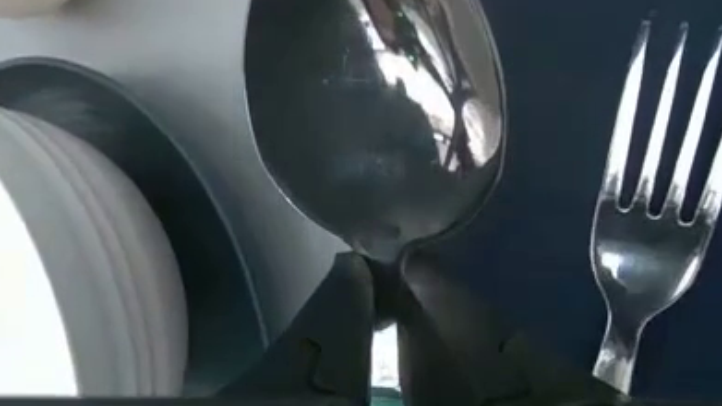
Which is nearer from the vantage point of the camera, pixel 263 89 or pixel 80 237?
pixel 263 89

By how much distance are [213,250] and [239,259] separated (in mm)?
17

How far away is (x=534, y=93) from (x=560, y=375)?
0.304 ft

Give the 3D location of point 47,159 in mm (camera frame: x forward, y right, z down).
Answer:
(149, -81, -11)

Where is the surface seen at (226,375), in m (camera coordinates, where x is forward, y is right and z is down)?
(0.199, -0.045, 0.057)

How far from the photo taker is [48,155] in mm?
151

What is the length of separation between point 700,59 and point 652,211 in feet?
0.11

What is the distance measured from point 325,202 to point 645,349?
8.5cm

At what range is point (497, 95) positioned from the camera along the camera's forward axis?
0.317 ft

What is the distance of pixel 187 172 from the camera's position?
0.18 metres

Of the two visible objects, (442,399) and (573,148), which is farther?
(573,148)

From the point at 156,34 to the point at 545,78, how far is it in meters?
0.14

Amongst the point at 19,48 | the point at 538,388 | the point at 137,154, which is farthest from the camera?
the point at 19,48

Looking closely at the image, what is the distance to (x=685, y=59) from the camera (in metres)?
0.13

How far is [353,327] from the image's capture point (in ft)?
0.25

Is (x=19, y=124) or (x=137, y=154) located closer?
(x=19, y=124)

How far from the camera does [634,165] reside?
13.8cm

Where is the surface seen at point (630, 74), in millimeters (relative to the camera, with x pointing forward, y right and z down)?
(134, 59, -28)

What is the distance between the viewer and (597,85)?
0.14m

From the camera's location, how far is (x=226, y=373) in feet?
0.65

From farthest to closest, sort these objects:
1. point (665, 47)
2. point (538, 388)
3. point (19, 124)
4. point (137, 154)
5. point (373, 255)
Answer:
point (137, 154)
point (19, 124)
point (665, 47)
point (373, 255)
point (538, 388)

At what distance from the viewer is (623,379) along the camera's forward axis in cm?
14.5
